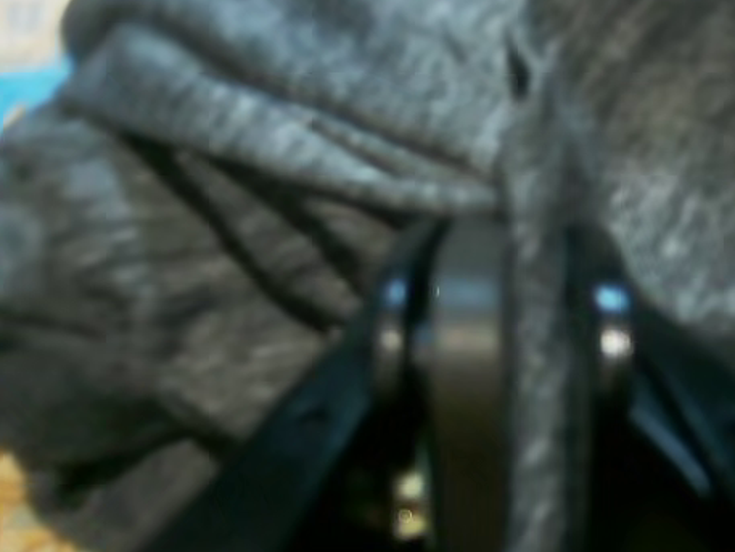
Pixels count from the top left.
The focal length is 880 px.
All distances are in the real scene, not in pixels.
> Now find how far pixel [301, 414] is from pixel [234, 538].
Between pixel [234, 538] and pixel [301, 414], the distance is 17 millimeters.
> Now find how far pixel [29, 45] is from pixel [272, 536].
Between pixel [272, 536] and pixel [29, 45], the distance is 197 millimeters.
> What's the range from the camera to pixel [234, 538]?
The camera is separated from pixel [234, 538] by 71 millimeters.
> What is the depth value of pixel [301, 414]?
The estimated depth of pixel [301, 414] from the camera is 86 millimeters.
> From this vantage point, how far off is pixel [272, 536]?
Pixel [272, 536] is at a depth of 70 millimeters.
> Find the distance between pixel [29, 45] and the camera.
The picture puts pixel [29, 45] at a depth of 237 millimeters.
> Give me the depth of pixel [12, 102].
From the lens, pixel [12, 102] is about 230 millimeters away.
